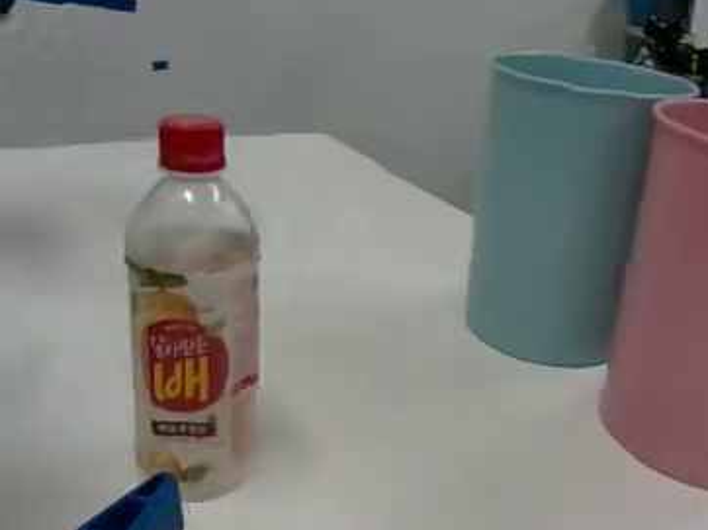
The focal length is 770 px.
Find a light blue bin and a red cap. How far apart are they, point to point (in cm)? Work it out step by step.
Light blue bin: at (558, 192), depth ≈ 55.6 cm
Red cap: at (180, 143), depth ≈ 36.3 cm
Difference in the image plane ≈ 20.3 cm
Depth difference = 55.6 − 36.3 = 19.3 cm
Straight-line distance = √(difference in the image plane² + depth difference²) = √(20.3² + 19.3²) = 28.0 cm
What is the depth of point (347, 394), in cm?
54.3
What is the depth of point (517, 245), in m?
0.588
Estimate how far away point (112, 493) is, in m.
0.424
